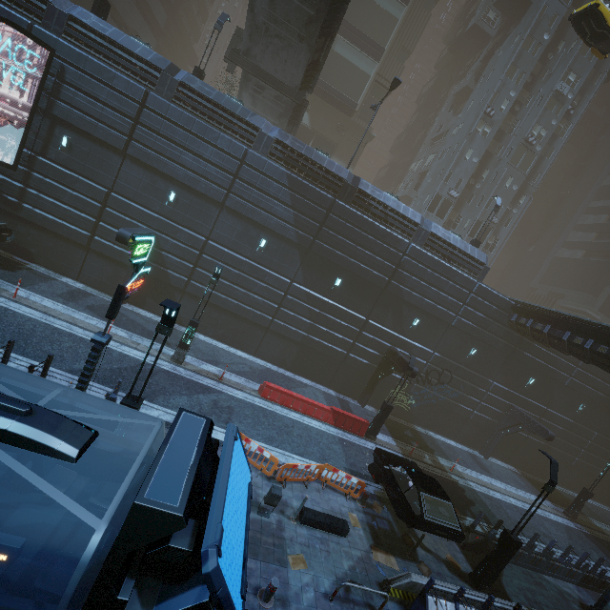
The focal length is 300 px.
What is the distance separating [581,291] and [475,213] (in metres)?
21.6

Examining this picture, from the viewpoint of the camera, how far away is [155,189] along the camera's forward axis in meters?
18.2

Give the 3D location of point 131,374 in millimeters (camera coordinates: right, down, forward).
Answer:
(-7561, 3004, 13258)

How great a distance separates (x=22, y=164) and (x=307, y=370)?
68.8 feet

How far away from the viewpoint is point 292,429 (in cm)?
1536

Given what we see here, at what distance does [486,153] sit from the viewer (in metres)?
35.3

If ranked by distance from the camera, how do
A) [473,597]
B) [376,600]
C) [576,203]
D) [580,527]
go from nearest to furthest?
[376,600] → [473,597] → [580,527] → [576,203]

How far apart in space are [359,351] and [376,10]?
3561 centimetres

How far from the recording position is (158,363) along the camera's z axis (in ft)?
49.2

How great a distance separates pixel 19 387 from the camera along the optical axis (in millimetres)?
4973

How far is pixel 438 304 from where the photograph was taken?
22.1 meters

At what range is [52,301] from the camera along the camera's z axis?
611 inches

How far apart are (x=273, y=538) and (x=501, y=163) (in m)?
42.2

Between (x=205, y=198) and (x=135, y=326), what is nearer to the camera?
(x=135, y=326)

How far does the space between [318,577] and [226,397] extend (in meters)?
8.24

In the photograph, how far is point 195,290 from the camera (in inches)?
776

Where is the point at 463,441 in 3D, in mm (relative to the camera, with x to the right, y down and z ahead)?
(13276, 11442, 25516)

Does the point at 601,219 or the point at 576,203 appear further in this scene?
the point at 576,203

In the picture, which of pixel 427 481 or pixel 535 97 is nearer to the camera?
pixel 427 481

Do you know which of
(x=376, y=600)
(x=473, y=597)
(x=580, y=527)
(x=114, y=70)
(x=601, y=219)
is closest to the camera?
(x=376, y=600)

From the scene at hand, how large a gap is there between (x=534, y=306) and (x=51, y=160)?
31886 mm

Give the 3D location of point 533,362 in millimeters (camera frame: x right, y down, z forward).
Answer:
(18115, 4576, 24203)

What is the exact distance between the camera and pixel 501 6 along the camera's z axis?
34062 mm
